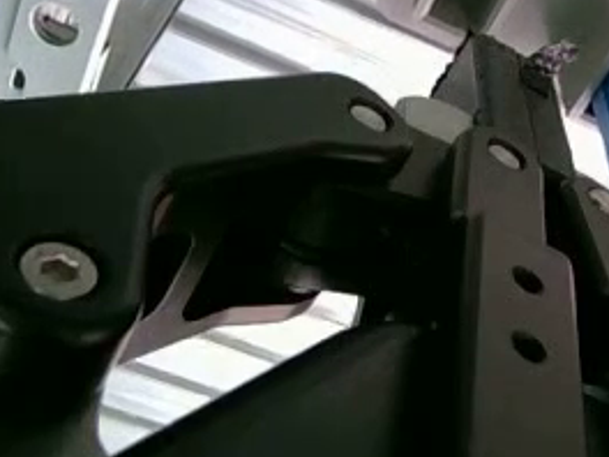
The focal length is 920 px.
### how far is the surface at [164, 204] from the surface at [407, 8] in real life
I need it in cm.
28.0 centimetres

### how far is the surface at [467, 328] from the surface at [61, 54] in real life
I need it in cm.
13.5 centimetres

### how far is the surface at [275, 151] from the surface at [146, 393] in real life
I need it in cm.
42.5 centimetres

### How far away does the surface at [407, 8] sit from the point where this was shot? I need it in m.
0.354 metres

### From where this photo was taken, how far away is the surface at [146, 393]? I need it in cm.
50.7 centimetres

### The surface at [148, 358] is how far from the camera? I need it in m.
0.492 metres

